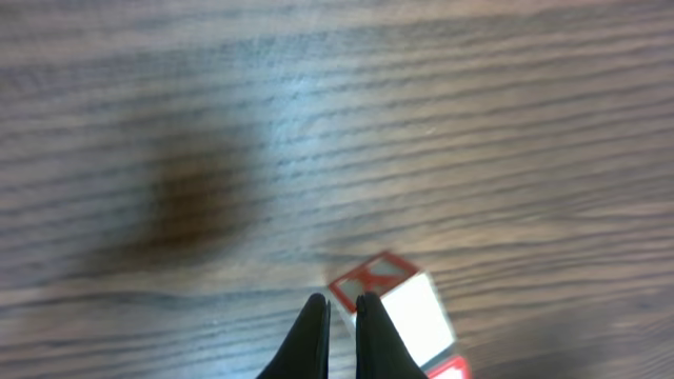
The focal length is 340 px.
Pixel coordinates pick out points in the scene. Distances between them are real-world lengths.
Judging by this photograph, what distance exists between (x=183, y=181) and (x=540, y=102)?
0.164 m

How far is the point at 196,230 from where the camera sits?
12.2 cm

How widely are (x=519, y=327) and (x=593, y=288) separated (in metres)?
0.053

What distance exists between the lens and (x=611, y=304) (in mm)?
193

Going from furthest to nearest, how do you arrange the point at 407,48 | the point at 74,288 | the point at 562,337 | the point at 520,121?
the point at 562,337 → the point at 520,121 → the point at 407,48 → the point at 74,288

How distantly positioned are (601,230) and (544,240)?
4.1cm

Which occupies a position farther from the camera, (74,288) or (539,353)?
(539,353)

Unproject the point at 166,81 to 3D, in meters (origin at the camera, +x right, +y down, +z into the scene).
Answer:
(-0.058, -0.037, 0.115)

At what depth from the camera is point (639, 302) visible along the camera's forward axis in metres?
0.201

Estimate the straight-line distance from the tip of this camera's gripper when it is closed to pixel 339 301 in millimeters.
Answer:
34

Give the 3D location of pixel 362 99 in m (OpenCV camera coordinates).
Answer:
(0.010, -0.036, 0.137)

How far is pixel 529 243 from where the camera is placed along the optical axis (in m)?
0.170

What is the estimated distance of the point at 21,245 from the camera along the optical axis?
0.106 m

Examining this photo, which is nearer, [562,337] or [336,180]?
[336,180]

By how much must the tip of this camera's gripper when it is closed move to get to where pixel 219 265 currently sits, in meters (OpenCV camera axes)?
(-0.043, -0.006, 0.030)

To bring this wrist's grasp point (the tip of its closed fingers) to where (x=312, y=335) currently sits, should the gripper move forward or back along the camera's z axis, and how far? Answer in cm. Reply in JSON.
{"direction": "back", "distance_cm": 2.6}

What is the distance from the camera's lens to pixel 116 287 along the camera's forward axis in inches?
4.54

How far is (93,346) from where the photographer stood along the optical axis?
115mm

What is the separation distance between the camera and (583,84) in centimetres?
17.3

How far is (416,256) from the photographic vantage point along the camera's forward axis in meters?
0.151

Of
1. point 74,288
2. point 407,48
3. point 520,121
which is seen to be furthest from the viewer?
point 520,121

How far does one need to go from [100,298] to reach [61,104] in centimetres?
6.4

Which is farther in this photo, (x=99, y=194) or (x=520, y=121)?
(x=520, y=121)

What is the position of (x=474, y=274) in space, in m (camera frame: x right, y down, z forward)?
(0.064, 0.040, 0.161)

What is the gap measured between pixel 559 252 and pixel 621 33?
0.120 meters

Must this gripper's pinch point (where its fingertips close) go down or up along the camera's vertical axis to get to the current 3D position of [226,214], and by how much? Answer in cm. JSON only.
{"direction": "up", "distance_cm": 2.5}
